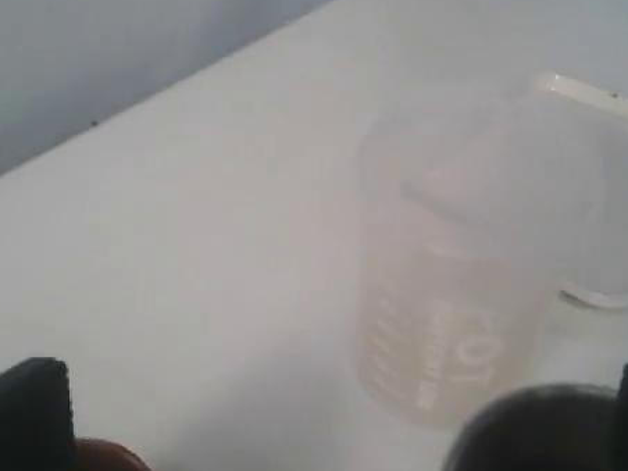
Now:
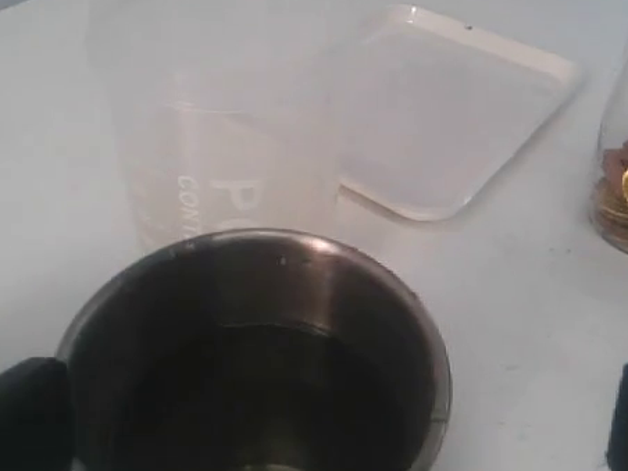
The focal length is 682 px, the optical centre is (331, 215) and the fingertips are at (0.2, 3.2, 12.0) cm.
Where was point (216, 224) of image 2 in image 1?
[459, 343]
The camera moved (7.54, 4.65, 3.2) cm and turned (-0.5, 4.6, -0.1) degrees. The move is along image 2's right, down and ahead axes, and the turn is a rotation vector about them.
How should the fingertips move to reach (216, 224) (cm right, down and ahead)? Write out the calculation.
Same point in image 1: (459, 343)
Lens distortion: small
With the camera's turn undone = (459, 343) rotated by (0.5, -4.6, 0.1) degrees = (403, 336)
Parallax in x = 403 − 216 = 187 px
Pixels from centre = 403 − 331 = 72 px
Depth = (focal length × move right − pixels from centre × move ahead) / parallax = (682 × 7.54 − 72 × 3.2) / 187 = (5142.28 − 230.4) / 187 = 4911.88 / 187 = 26.3 cm
Right of the camera = (x − centre x) × depth / focal length = (216 − 331) × 26.3 / 682 = -4.4 cm
Down from the camera = (y − centre y) × depth / focal length = (224 − 215) × 26.3 / 682 = 0.3 cm
From the fingertips = (right, down, depth) − fingertips = (-4.4, 0.3, 26.3) − (0.2, 3.2, 12.0) = (-4.6, -2.9, 14.3) cm
Between the fingers? no
